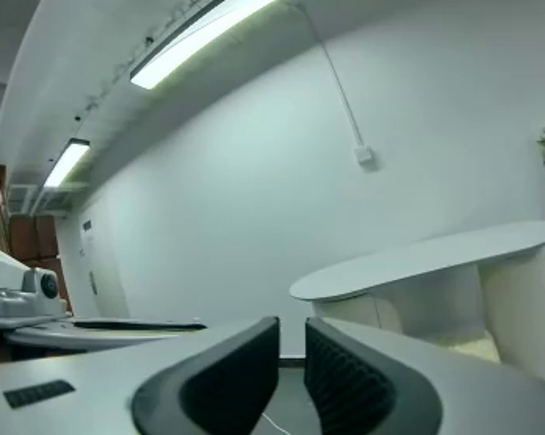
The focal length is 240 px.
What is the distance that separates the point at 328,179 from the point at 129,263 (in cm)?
252.9

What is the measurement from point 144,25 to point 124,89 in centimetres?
78.2

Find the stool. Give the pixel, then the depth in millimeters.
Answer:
(461, 343), 697 millimeters

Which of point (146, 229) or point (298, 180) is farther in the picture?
point (146, 229)

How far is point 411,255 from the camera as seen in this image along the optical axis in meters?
1.045

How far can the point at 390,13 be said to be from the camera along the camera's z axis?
45.88 inches

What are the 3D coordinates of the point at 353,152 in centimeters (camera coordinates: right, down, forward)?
(50.0, -40.4, 138.6)

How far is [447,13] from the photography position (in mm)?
988

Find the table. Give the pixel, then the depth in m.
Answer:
(443, 255), 0.863 m

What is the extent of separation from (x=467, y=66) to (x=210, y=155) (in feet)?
6.437

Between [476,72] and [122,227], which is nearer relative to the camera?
[476,72]

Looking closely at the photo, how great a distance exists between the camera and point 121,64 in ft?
5.198

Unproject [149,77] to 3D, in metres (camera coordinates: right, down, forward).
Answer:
(-0.868, -0.959, 1.400)

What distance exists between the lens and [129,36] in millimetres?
1346

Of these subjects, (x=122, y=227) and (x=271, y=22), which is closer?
(x=271, y=22)

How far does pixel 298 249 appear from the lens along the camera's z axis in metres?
1.605

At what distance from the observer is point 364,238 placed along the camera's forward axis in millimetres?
1393

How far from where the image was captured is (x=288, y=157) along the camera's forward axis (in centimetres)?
159.1

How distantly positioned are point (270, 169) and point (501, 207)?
149.5cm
